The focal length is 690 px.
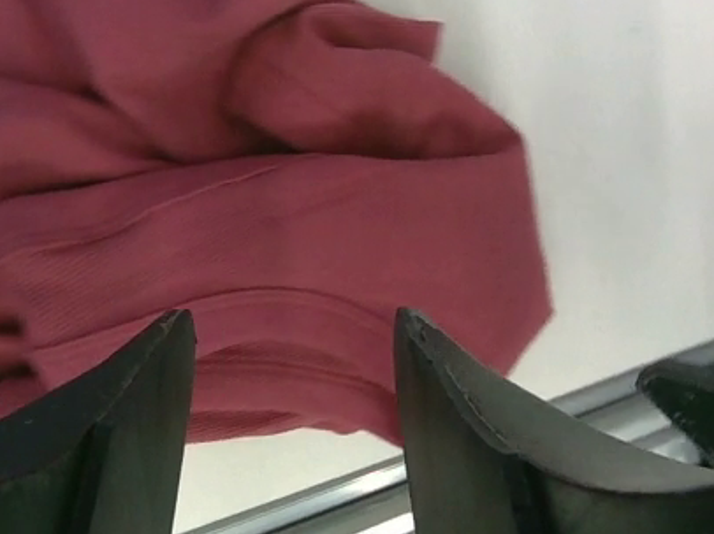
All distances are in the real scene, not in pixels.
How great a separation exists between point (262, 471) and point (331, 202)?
121mm

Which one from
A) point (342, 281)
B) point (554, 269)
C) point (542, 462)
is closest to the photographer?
point (542, 462)

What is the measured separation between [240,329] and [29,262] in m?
0.075

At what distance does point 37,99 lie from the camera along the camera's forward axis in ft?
0.689

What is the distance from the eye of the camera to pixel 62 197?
211 millimetres

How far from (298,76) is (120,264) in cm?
9.0

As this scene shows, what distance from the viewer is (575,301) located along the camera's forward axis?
13.84 inches

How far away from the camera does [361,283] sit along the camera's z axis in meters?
0.263

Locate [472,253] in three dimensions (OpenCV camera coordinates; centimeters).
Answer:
(4.7, -0.6, 28.8)

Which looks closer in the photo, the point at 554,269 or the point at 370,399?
the point at 370,399

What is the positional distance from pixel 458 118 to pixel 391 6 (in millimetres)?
56

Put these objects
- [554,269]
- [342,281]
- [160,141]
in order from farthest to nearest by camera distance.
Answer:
[554,269], [342,281], [160,141]

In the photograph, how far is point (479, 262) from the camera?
0.292 meters

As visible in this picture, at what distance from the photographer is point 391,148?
26.5cm

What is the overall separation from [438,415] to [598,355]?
0.284 m

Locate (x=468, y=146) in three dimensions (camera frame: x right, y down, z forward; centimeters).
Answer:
(4.4, -4.8, 27.8)

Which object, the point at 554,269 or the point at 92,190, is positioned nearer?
the point at 92,190

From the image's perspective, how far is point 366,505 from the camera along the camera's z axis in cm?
32.3

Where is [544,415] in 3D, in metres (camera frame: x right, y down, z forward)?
(0.024, 0.019, 0.092)

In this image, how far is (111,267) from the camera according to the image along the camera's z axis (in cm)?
21.1

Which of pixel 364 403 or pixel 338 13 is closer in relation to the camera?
pixel 338 13

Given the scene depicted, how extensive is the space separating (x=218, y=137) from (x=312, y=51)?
0.155ft

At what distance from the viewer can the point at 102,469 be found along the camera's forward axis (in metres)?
0.079
